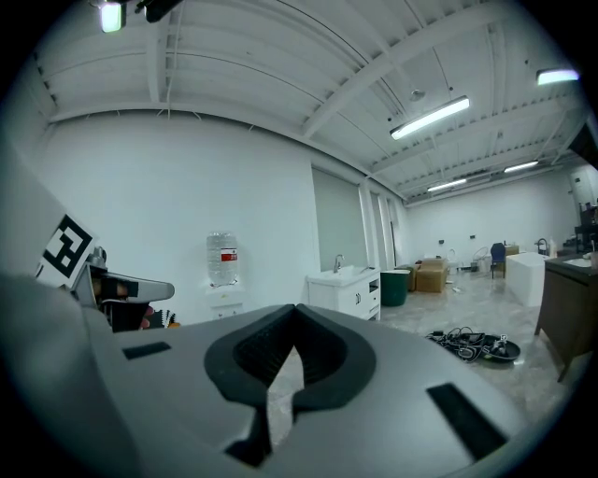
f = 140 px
What is the distance between the camera and the spot at pixel <401, 222>? Tell me briefly.
=> Close to 3.93 meters.
Which is more close to camera, the spot at pixel <383, 183> or the spot at pixel <354, 174>? Answer in a sentence.
=> The spot at pixel <354, 174> is in front.
between the spot at pixel <366, 127> and the spot at pixel <415, 201> which is further from camera
Tell me briefly.
=> The spot at pixel <415, 201>, by depth.
Need the farther of the spot at pixel <364, 158> and the spot at pixel <191, 319> from the camera. Answer in a sentence.
=> It would be the spot at pixel <364, 158>.
What is the distance between the spot at pixel <366, 127> and the spot at pixel <383, 183>, measured point to point? Tell me briefly.
=> ~1.99 meters
